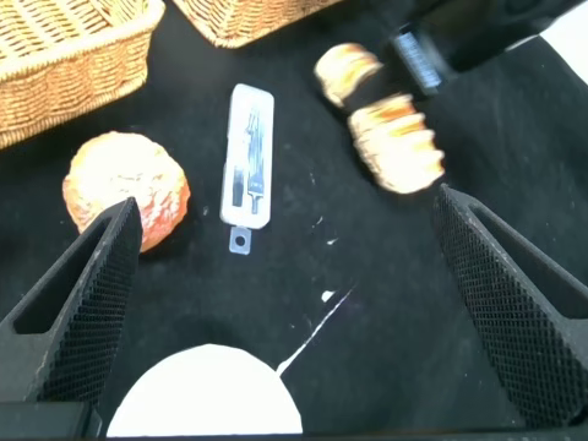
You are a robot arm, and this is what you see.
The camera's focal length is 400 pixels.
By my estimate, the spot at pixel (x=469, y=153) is 45.5 cm from the camera.
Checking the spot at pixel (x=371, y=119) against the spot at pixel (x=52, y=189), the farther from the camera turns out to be the spot at pixel (x=371, y=119).
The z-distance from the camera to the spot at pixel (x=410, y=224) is 37.0 cm.
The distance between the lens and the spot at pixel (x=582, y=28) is 66.1 cm.
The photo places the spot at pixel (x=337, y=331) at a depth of 29.1 cm.
